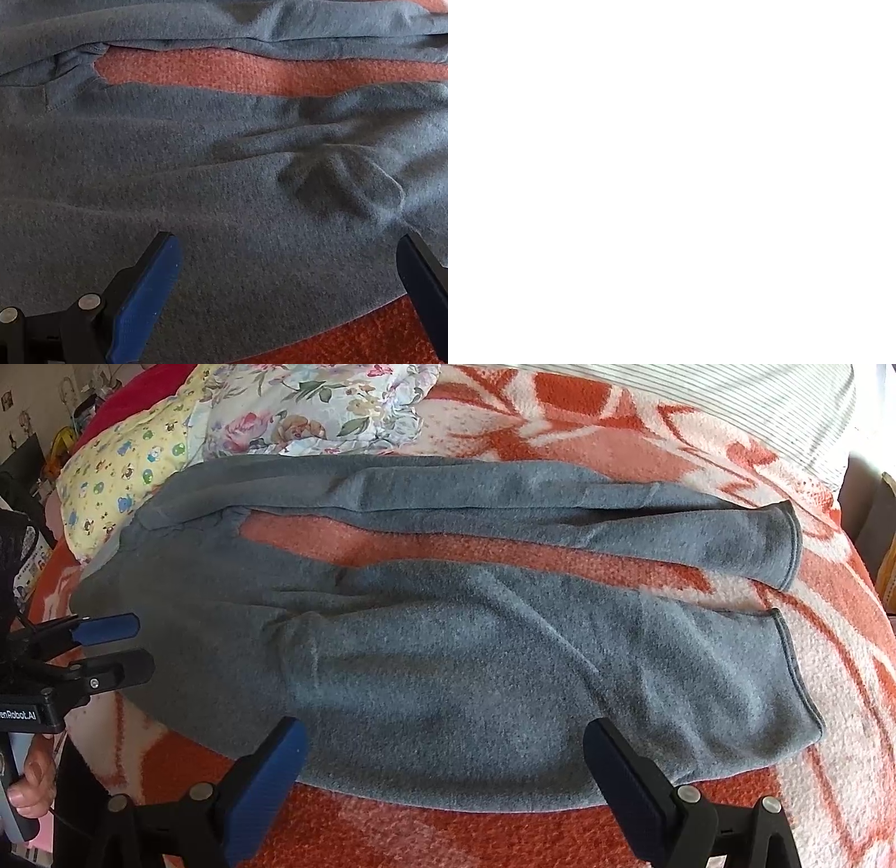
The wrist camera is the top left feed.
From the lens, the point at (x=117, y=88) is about 23.9 cm away.
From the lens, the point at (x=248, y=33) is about 26.0 cm away.
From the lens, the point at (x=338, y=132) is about 23.0 cm away.
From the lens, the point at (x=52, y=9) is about 26.3 cm away.
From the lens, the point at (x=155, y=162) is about 21.7 cm away.
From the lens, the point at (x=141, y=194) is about 20.1 cm away.
